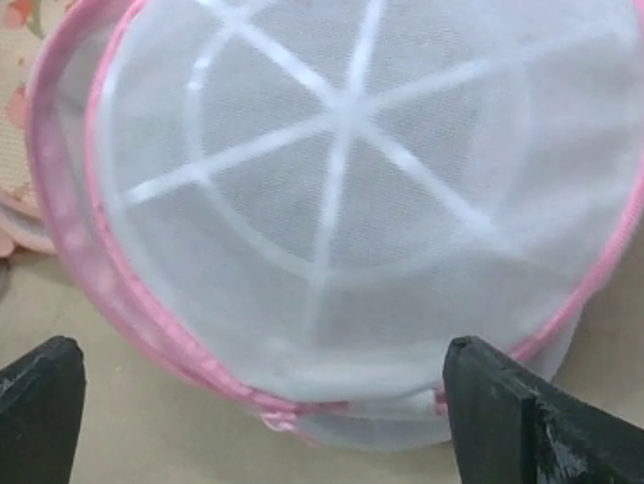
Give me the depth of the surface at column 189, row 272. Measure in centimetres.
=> About 21.5 centimetres
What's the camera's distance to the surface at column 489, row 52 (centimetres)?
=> About 19.8 centimetres
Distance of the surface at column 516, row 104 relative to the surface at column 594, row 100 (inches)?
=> About 0.8 inches
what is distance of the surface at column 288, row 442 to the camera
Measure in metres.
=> About 0.303 metres
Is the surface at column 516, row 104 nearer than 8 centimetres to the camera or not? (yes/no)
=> No
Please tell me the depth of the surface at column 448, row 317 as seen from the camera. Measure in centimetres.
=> About 20.5 centimetres
